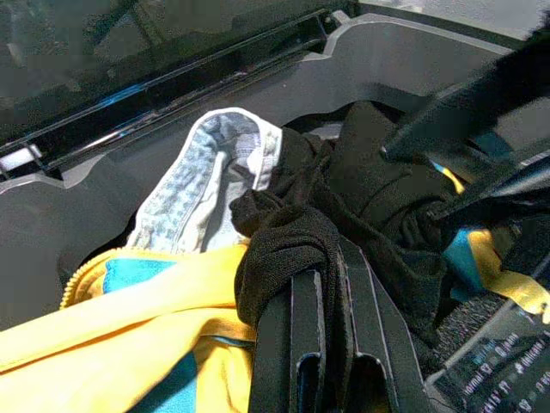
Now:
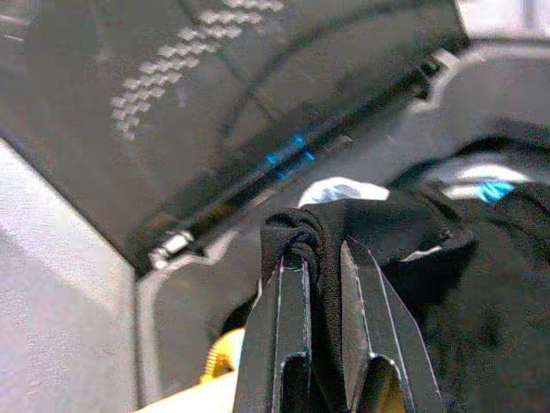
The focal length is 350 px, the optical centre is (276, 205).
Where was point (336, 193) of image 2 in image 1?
[228, 120]
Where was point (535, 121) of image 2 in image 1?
[403, 88]
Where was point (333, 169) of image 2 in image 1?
[223, 103]
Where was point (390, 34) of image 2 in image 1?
out of view
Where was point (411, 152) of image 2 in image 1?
[299, 100]
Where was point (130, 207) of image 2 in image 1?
out of view
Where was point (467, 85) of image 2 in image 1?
[355, 44]
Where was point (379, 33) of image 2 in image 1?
out of view
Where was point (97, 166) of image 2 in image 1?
out of view
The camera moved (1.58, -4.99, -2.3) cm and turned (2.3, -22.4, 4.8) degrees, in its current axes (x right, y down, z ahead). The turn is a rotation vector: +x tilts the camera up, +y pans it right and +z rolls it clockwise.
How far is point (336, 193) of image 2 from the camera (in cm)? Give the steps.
Same point in image 1: (228, 120)
Lens distortion: small
Corrected for the turn = (228, 120) rotated by (-2.3, 22.4, -4.8) degrees = (360, 132)
Shift in y = 132 - 193 = -61 px
Pixels from centre = 132 - 205 = -73 px
Depth = (focal length * move down - pixels from centre * move ahead) / shift = (350 * (-4.99) - (-73) * (-2.3)) / (-61) = (-1746.5 - 167.9) / (-61) = -1914.4 / (-61) = 31.4 cm
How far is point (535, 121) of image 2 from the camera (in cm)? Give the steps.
Same point in image 1: (403, 88)
Lens distortion: small
Corrected for the turn = (403, 88) rotated by (-2.3, 22.4, -4.8) degrees = (577, 56)
Shift in y = 56 - 121 = -65 px
Pixels from centre = 56 - 205 = -149 px
Depth = (focal length * move down - pixels from centre * move ahead) / shift = (350 * (-4.99) - (-149) * (-2.3)) / (-65) = (-1746.5 - 342.7) / (-65) = -2089.2 / (-65) = 32.1 cm
